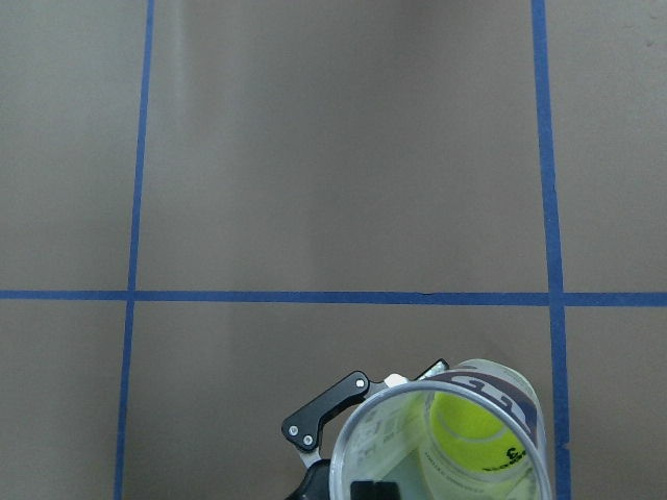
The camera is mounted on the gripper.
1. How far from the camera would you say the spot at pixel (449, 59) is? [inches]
Around 15.9 inches.
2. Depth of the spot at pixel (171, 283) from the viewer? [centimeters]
Around 48.1 centimeters.
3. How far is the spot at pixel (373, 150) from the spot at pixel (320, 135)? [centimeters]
Around 5.4 centimeters.
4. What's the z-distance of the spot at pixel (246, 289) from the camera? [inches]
Around 17.7 inches.
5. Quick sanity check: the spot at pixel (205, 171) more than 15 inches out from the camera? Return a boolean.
True
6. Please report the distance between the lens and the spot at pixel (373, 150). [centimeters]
Around 42.0 centimeters.
